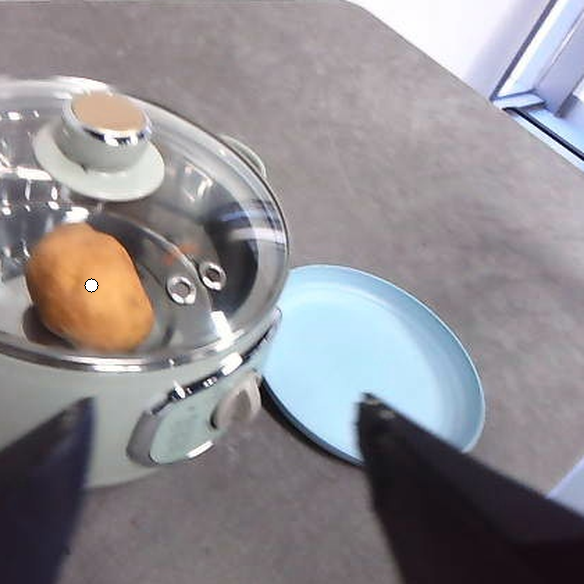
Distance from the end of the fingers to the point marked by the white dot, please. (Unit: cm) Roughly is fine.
25
